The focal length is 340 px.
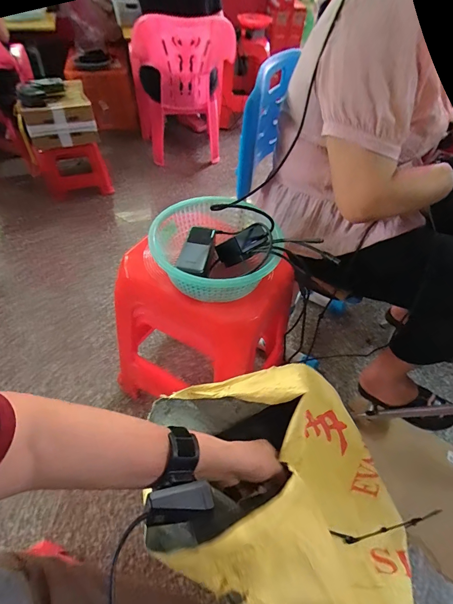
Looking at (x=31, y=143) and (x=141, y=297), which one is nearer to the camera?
(x=141, y=297)

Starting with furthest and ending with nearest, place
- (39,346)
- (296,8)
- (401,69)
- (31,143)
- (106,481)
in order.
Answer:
(296,8)
(31,143)
(39,346)
(401,69)
(106,481)

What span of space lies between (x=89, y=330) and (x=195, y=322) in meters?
0.674

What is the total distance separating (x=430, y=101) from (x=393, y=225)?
0.217 meters

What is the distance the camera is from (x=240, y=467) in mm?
408

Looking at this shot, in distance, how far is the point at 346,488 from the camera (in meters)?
0.598

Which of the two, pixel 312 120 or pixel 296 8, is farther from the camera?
pixel 296 8

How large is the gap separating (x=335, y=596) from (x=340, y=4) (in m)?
0.813

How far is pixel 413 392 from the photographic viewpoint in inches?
34.99

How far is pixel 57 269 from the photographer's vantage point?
136.3cm

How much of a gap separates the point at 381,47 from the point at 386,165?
0.165m

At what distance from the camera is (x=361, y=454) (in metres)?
0.591

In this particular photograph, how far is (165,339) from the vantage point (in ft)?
3.870

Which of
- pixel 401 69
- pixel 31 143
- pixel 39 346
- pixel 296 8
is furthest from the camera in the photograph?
pixel 296 8

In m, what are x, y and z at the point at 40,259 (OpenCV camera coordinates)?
(-0.766, -0.173, 1.381)

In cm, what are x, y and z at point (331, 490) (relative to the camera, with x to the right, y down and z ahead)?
(18.8, 33.6, 60.0)

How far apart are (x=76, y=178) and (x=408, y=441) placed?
1.758 meters

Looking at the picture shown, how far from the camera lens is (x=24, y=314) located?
1222mm

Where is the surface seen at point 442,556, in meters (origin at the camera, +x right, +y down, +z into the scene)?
(0.541, 0.639, 0.843)

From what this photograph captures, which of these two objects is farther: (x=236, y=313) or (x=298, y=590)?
(x=236, y=313)

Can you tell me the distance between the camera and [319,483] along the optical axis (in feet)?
1.965

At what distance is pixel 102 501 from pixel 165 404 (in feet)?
1.811

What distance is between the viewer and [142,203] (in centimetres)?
168.4
